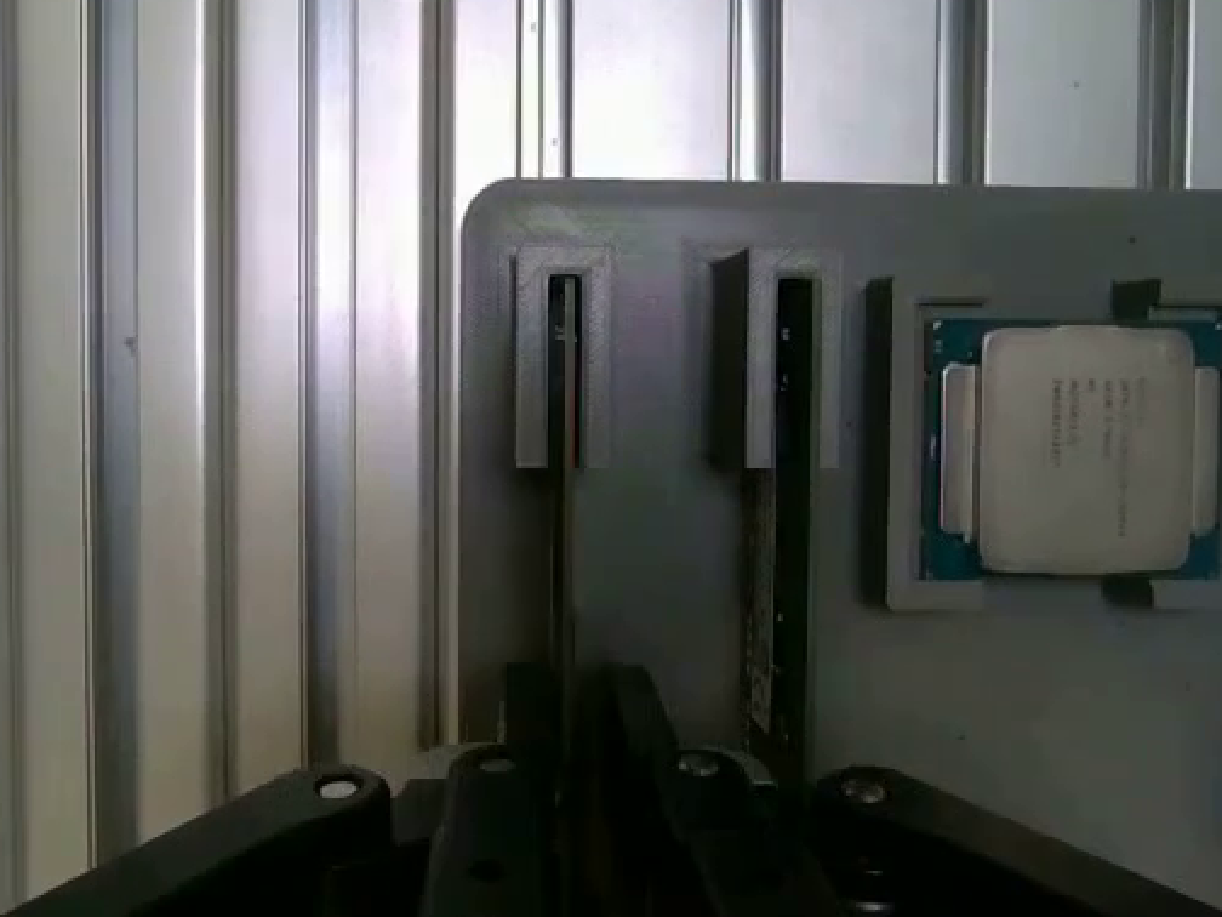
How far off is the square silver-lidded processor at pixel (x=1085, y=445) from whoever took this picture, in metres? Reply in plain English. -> The camera sees the square silver-lidded processor at pixel (x=1085, y=445) at a depth of 0.161 m.
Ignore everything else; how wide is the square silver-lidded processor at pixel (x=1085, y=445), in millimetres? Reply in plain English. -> The square silver-lidded processor at pixel (x=1085, y=445) measures 38 mm across.
